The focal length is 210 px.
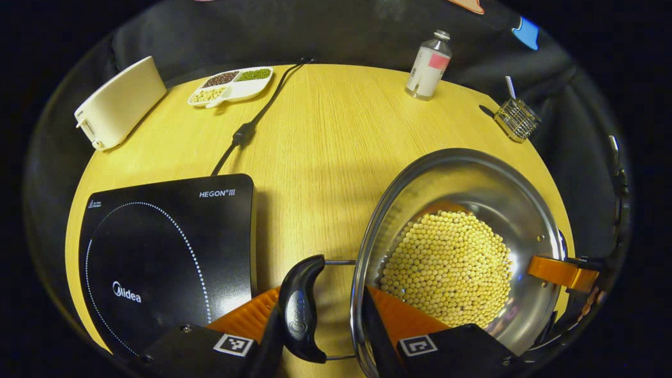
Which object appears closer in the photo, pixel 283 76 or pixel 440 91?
pixel 283 76

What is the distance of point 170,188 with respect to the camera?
0.150m

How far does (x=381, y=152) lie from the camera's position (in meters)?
0.261

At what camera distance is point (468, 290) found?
162 millimetres

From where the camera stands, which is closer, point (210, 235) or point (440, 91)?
point (210, 235)

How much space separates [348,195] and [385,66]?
17.10 inches

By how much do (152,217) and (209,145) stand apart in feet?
0.485

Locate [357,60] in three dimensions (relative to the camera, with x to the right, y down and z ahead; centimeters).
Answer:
(5.7, -36.1, 41.2)

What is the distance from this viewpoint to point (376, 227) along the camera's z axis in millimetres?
125

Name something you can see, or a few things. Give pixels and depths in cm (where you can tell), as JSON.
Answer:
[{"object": "divided dish", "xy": [231, 85], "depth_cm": 30.8}, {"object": "bottle", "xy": [428, 67], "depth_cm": 27.6}, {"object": "toaster", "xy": [118, 104]}, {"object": "pot", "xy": [462, 181], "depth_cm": 19.0}, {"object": "table", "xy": [315, 143], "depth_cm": 25.6}, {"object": "wire rack", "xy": [515, 119]}]

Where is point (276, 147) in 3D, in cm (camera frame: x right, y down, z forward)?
(-7.5, -6.0, 24.6)

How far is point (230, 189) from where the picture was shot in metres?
0.156

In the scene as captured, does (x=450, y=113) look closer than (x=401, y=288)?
No

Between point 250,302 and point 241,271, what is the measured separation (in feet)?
0.100

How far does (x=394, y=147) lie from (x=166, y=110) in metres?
0.456

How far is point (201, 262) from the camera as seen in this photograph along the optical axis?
122mm

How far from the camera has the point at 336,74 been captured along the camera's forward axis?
14.64 inches

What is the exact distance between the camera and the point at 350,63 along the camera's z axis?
1.374 feet
